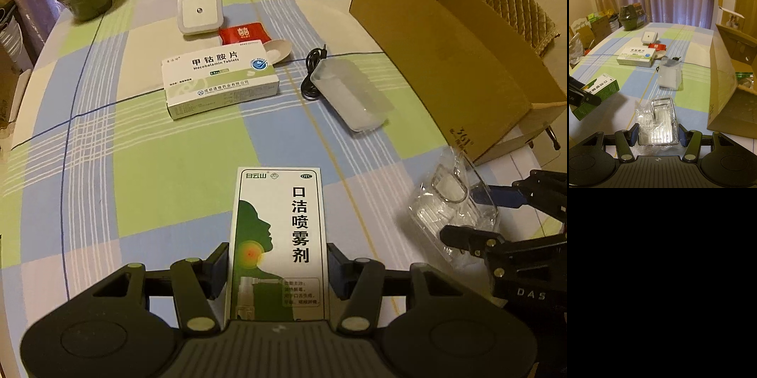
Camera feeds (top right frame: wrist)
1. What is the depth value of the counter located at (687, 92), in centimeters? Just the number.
26.8
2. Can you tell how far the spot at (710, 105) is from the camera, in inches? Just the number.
8.9
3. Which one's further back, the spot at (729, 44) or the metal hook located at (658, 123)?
spot at (729, 44)
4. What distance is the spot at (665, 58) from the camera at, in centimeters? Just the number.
33.0
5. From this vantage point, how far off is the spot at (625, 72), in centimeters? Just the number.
32.4
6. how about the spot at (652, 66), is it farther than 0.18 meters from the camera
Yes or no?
yes
